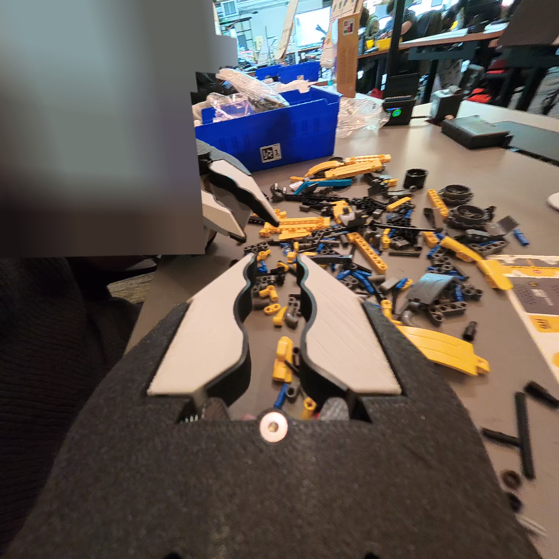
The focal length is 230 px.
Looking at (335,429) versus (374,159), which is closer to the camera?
(335,429)

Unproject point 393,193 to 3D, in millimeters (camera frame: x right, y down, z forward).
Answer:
(166, -126, 343)

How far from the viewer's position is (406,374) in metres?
0.07

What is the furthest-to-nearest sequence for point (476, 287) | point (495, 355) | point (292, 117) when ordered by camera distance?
1. point (292, 117)
2. point (476, 287)
3. point (495, 355)

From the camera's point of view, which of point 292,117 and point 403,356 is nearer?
point 403,356

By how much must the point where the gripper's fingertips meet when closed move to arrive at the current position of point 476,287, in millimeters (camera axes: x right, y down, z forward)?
(179, 21, 61)

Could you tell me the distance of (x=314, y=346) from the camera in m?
0.08

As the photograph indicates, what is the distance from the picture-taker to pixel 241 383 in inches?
2.87

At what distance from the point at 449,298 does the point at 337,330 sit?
0.582 feet

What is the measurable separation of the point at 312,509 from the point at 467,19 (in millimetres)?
4270

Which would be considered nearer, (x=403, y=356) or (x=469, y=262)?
(x=403, y=356)

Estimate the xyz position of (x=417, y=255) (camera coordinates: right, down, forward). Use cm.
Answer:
(14.7, -2.5, 25.1)

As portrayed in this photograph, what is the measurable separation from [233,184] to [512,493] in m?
0.28

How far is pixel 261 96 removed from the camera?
44.3 cm

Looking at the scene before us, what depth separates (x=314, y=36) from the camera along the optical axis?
14.477 feet

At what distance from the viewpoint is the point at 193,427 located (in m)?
0.05

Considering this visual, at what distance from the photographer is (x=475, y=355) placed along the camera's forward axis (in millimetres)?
171

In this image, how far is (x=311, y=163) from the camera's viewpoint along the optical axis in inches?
19.23

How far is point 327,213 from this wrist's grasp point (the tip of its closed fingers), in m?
0.21

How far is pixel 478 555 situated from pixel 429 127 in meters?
0.71

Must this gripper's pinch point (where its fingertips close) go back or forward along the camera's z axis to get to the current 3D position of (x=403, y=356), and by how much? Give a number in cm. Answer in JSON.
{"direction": "back", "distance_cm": 8.0}

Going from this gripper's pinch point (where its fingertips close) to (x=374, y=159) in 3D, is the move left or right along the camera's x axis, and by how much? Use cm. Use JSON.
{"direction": "right", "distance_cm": 16.3}

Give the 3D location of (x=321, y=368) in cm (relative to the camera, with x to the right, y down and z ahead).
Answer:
(1.3, 2.6, 7.0)

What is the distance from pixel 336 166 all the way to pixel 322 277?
366mm

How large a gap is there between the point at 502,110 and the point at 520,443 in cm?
75.9

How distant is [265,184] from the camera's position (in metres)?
0.45

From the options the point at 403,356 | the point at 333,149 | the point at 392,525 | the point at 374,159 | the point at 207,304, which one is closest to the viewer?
the point at 392,525
